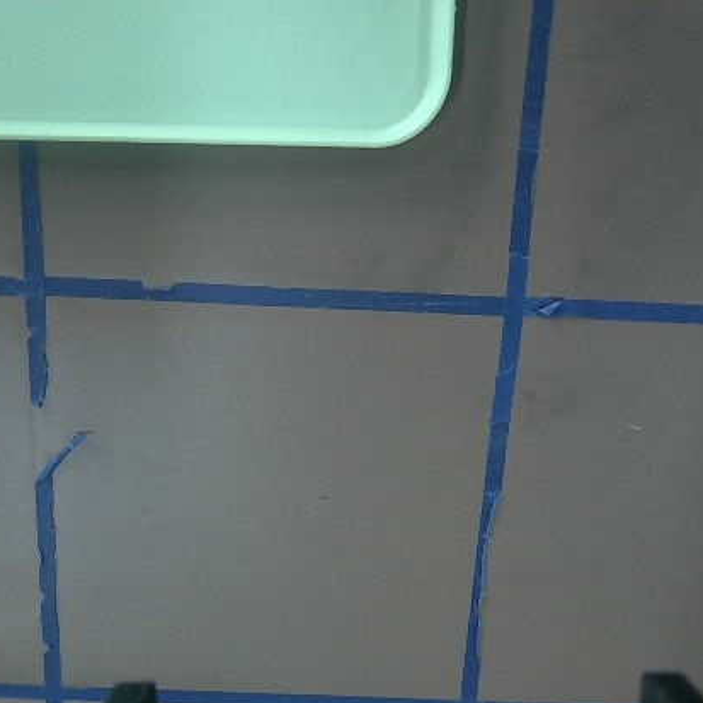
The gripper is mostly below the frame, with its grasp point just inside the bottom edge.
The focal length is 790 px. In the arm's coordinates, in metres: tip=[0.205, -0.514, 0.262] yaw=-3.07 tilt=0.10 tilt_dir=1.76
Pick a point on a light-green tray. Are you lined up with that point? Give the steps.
Light-green tray: at (239, 72)
Spot straight below the gripper: (355, 419)
Gap right in the image ≈ -0.052 m
Gap up in the image ≈ 0.173 m
Image right, in the arm's axes = (cos(yaw), sin(yaw)) = (cos(-3.07), sin(-3.07)) = (-0.997, -0.072)
Image up, in the arm's axes = (-sin(yaw), cos(yaw)) = (0.072, -0.997)
Move = gap right · image right + gap up · image up = -0.052 · (-0.997, -0.072) + 0.173 · (0.072, -0.997) = (0.064, -0.169) m
Goal = tip + move = (0.205, -0.514) + (0.064, -0.169) = (0.269, -0.683) m
Distance to move = √(0.064² + (-0.169)²) = 0.181 m
Lined up (within 0.02 m)? 0.181 ≥ 0.02, so no
